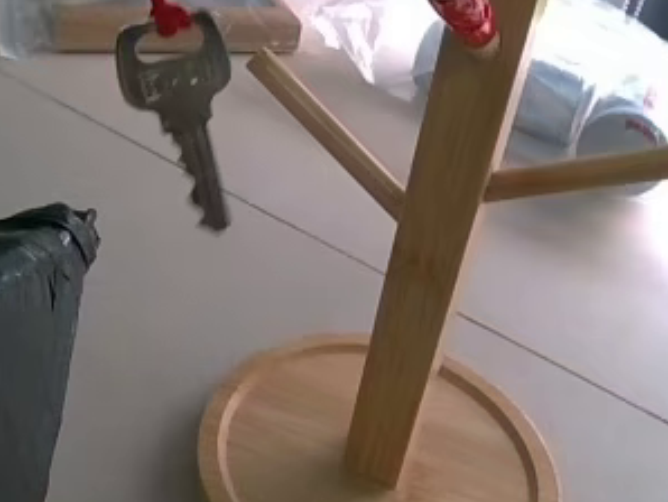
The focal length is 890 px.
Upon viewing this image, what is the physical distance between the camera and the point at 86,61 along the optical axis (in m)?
0.522

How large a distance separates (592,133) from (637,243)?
0.060m

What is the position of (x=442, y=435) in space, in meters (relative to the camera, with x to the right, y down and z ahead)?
(0.036, 0.060, 0.298)

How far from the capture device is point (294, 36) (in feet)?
1.831

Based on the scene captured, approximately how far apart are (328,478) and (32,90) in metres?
0.311

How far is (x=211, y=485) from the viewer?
262 millimetres

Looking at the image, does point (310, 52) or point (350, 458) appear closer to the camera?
point (350, 458)

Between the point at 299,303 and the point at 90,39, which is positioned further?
the point at 90,39

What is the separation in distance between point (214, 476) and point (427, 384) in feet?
0.225

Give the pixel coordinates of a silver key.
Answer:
[175,93]

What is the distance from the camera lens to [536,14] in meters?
0.196

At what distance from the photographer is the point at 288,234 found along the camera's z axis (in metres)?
0.389

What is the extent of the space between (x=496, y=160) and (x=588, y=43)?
36.1 cm

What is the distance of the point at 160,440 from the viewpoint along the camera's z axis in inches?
11.20

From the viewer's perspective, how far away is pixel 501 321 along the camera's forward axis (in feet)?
1.202

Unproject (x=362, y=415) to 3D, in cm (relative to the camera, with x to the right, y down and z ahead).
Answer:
(0.8, 4.9, 26.8)

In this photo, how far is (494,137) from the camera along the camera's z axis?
0.676 feet
